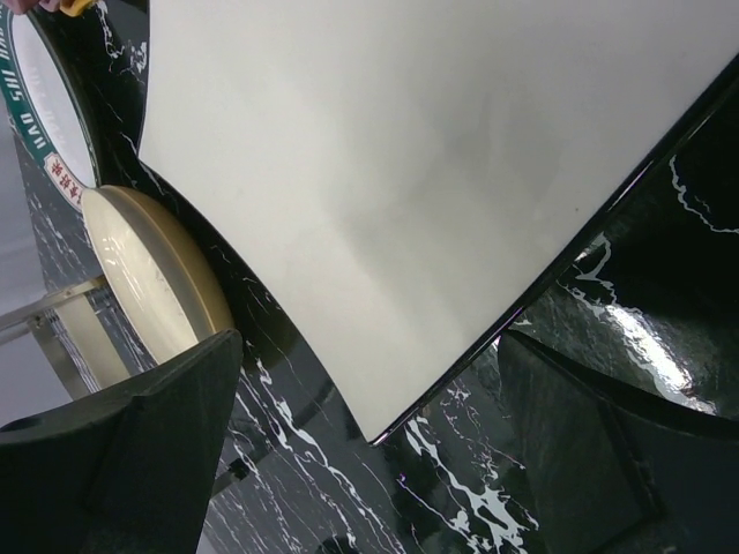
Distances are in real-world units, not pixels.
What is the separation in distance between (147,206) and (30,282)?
790 mm

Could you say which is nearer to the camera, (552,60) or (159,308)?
(552,60)

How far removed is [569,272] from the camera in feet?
0.498

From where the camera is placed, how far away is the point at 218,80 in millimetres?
216

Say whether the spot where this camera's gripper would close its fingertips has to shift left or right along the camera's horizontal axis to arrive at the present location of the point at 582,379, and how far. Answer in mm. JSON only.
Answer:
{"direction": "right", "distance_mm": 47}

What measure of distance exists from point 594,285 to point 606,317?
0.012 metres

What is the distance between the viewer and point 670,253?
5.05 inches

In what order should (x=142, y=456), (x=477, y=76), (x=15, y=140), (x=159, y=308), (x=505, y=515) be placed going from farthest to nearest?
(x=15, y=140)
(x=159, y=308)
(x=505, y=515)
(x=477, y=76)
(x=142, y=456)

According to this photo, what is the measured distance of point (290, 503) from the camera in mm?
454

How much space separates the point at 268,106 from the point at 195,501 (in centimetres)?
16.3

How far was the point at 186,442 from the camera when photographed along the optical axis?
105 millimetres

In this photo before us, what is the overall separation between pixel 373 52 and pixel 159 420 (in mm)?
138

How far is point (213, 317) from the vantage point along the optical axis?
310 mm

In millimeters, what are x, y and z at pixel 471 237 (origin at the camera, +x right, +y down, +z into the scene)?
(36, -16, 166)

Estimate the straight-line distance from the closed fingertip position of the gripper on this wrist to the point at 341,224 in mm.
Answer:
71

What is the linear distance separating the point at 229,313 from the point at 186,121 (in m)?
0.140

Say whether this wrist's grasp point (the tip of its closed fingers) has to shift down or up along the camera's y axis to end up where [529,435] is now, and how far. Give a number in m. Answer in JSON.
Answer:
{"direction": "down", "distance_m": 0.022}

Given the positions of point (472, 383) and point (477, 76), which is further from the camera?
point (472, 383)

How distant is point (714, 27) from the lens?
0.101 m

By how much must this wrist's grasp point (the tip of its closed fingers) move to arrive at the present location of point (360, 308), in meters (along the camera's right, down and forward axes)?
(-0.004, -0.007, 0.065)

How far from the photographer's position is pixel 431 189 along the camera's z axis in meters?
0.169

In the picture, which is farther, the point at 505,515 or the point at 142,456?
the point at 505,515

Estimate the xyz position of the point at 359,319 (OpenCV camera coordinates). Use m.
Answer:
(-0.007, 0.018, 0.217)

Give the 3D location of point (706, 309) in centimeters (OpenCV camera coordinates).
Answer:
(9.5, 0.8, 12.8)

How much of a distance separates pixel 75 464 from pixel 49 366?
44.57 inches

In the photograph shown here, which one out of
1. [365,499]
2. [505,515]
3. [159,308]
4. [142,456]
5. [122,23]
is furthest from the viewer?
[159,308]

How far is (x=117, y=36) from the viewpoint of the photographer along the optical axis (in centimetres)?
29.3
